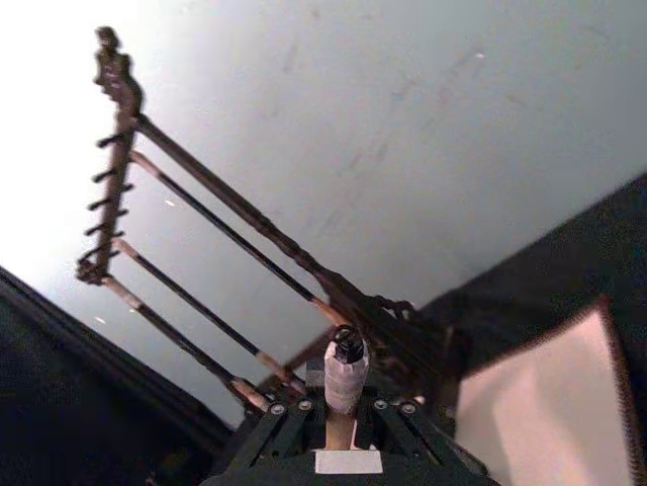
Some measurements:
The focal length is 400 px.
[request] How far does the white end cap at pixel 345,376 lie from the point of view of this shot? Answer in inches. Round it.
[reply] 5 inches
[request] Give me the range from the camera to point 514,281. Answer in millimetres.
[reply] 347 millimetres
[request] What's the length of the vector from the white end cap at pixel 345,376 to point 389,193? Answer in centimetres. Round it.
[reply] 31 centimetres
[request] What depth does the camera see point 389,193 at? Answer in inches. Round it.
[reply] 17 inches
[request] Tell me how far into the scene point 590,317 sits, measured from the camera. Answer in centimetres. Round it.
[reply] 23 centimetres
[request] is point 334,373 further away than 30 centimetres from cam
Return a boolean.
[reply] False
